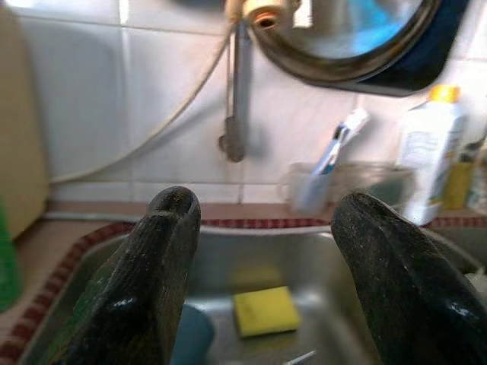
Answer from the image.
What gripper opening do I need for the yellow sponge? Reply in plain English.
I'd put it at 6.6 cm.
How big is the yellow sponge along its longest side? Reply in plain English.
Estimated 9.5 cm.
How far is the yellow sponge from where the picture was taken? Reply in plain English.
It's about 48.3 cm away.
